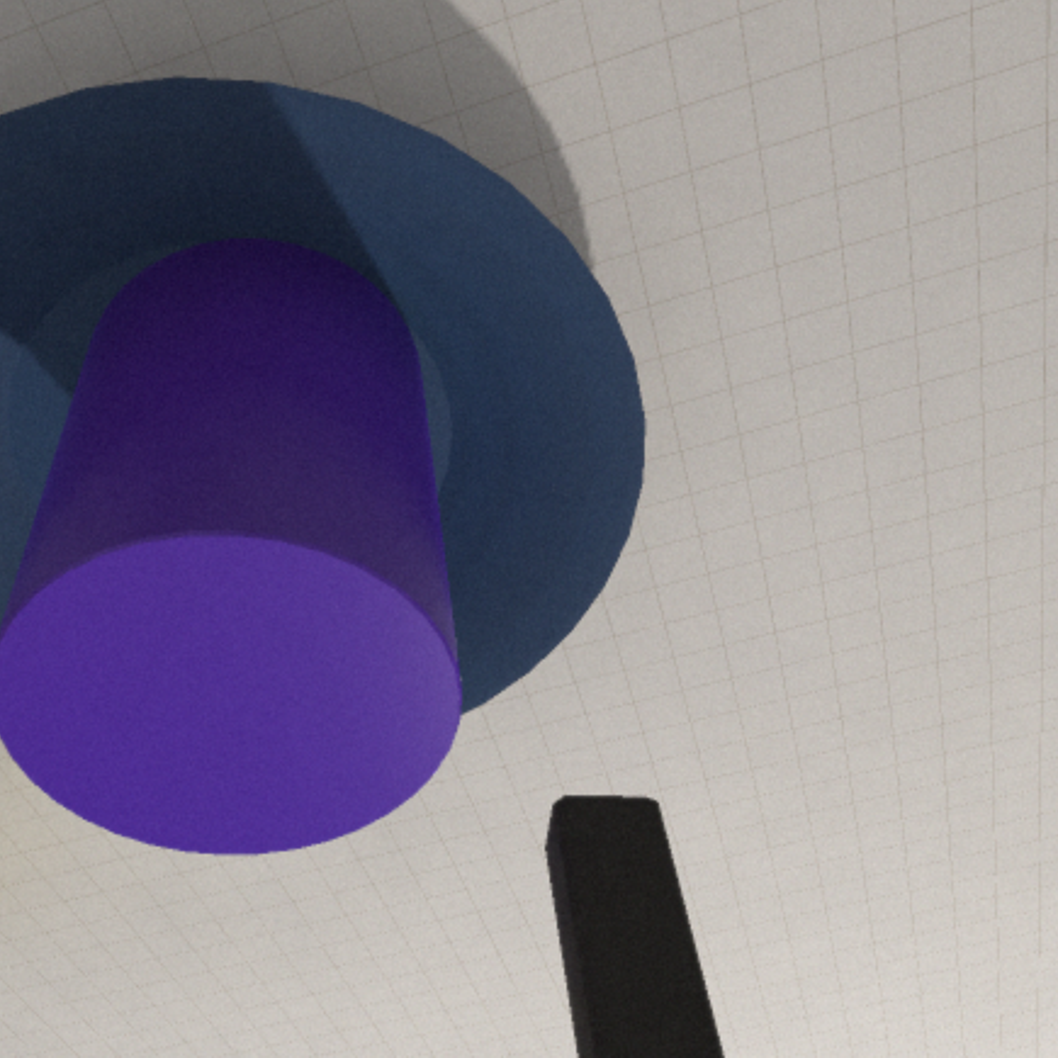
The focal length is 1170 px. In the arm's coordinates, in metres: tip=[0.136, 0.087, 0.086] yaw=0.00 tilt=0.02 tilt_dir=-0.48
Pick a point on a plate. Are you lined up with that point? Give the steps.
Plate: at (134, 183)
Going straight down, the gripper lands at: (199, 742)
Error right in the image ≈ -0.012 m
Error up in the image ≈ 0.046 m
Image right, in the arm's axes = (cos(yaw), sin(yaw)) = (cos(0.00), sin(0.00)) = (1.000, 0.000)
Image up, in the arm's axes = (-sin(yaw), cos(yaw)) = (0.000, 1.000)
Move = error right × image right + error up × image up = -0.012 × (1.000, 0.000) + 0.046 × (0.000, 1.000) = (-0.012, 0.046) m
New position = tip + move = (0.136, 0.087) + (-0.012, 0.046) = (0.124, 0.133) m
Distance to move = √((-0.012)² + 0.046²) = 0.048 m
Lined up (within 0.02 m)? 0.048 ≥ 0.02, so no
